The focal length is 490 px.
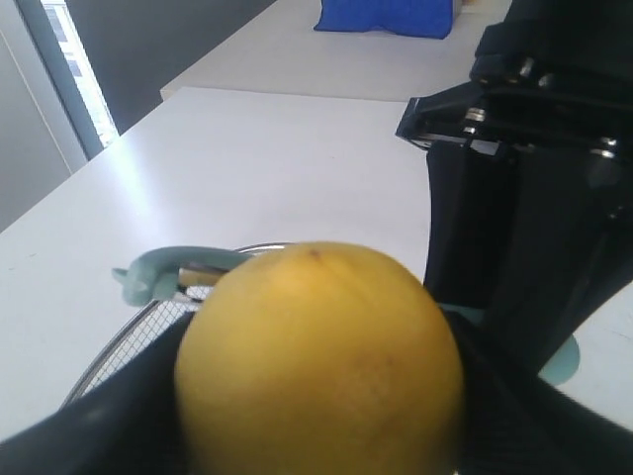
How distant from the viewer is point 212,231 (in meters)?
0.579

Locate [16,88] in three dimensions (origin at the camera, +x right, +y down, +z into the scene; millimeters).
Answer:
(-503, -214, 829)

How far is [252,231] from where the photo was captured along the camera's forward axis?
1.858 feet

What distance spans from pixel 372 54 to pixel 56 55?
56.9 centimetres

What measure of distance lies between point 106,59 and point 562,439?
101.3 centimetres

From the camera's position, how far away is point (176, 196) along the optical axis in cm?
65.2

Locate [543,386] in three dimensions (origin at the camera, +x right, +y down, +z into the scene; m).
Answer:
(0.039, 0.029, 0.083)

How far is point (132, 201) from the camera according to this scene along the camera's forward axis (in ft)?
2.168

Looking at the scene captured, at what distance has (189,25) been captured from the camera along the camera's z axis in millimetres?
1150

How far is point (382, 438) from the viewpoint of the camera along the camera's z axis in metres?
0.075

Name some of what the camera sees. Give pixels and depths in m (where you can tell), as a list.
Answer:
- narrow window strip (74, 70)
- dark grey panel (167, 30): 1.082 m

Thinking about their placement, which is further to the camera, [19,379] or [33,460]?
[19,379]

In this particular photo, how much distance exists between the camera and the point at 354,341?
79 millimetres

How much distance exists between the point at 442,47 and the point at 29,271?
0.772 metres

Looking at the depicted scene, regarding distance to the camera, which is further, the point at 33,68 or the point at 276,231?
the point at 33,68

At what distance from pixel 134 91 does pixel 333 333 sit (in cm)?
103.1

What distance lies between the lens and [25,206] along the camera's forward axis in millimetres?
893

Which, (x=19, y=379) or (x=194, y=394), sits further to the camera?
(x=19, y=379)
